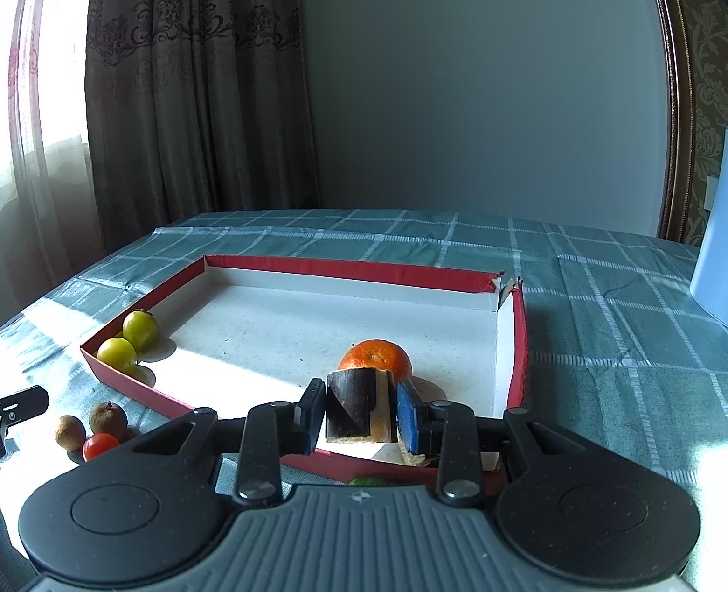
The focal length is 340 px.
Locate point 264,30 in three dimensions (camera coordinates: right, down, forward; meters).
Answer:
(-0.348, -0.945, 0.938)

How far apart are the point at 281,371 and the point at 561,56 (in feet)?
3.502

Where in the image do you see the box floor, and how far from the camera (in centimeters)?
[289, 338], 27.4 centimeters

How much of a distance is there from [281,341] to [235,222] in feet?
1.423

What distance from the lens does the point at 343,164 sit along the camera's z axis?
1.269m

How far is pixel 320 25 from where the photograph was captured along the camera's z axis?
1032mm

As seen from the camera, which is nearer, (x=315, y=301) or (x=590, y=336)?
(x=590, y=336)

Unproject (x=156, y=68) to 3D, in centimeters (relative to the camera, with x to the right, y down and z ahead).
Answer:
(-56.3, -62.5, 67.6)

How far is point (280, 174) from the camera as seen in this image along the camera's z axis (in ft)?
3.937

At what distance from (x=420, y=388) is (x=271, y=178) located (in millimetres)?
1149

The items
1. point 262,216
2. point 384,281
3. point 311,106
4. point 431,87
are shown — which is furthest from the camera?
point 311,106

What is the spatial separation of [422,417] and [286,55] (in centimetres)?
140.1

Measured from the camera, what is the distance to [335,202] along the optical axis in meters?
1.365

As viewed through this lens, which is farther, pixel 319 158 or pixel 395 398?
pixel 319 158

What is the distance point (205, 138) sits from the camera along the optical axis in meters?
0.905

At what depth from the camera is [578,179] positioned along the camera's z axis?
0.838 meters

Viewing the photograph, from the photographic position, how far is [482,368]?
0.229 metres

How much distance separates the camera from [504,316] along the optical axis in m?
0.263
